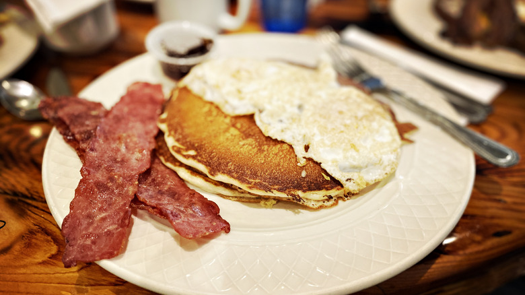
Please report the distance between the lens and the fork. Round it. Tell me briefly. Approximately 13 inches.
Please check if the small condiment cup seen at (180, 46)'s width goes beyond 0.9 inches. Yes.
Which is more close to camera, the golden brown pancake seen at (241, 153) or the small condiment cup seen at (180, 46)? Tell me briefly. The golden brown pancake is the nearer one.
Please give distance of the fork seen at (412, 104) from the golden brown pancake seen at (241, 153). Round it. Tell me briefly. roughly 6 inches
